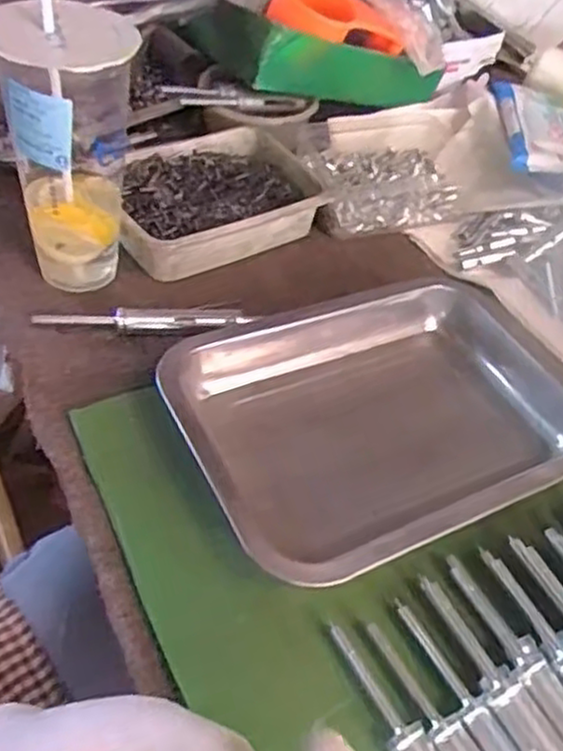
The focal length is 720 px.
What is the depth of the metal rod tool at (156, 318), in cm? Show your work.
Opposite edges: (30, 318), (255, 318)
Physical size across the line of sight ≈ 16.0 cm
Size in pixels = 255 - 30 = 225 px
Depth = focal length * physical size / size in pixels = 720 * 16.0 / 225 = 51.2 cm
